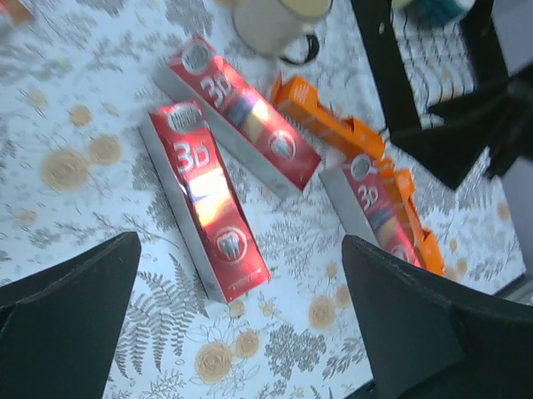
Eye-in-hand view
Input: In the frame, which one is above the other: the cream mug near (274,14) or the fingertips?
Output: The cream mug near (274,14).
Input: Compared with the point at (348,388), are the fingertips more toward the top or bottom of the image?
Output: Top.
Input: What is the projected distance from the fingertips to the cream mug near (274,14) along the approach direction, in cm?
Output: 30.5 cm.
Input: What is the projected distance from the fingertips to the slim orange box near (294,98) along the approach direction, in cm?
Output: 27.3 cm.
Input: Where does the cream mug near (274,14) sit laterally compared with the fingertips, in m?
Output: Right by 0.033 m.
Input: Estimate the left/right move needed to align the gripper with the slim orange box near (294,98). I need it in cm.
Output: Right by 6.1 cm.
